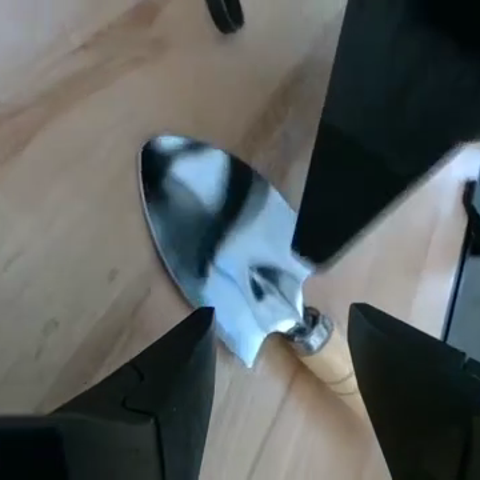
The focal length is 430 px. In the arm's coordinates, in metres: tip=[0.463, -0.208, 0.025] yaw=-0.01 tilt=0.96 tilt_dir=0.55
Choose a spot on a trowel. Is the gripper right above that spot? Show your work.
Trowel: at (223, 279)
Going straight down, the gripper lands at: (232, 316)
Gap right in the image ≈ -0.003 m
Gap up in the image ≈ 0.011 m
Image right, in the arm's axes = (cos(yaw), sin(yaw)) = (cos(-0.01), sin(-0.01)) = (1.000, -0.010)
Image up, in the arm's axes = (-sin(yaw), cos(yaw)) = (0.010, 1.000)
Move = gap right × image right + gap up × image up = -0.003 × (1.000, -0.010) + 0.011 × (0.010, 1.000) = (-0.003, 0.011) m
Goal = tip + move = (0.463, -0.208) + (-0.003, 0.011) = (0.460, -0.197) m
Length of the move = √((-0.003)² + 0.011²) = 0.011 m
Lined up (within 0.02 m)? 0.011 < 0.02, so yes
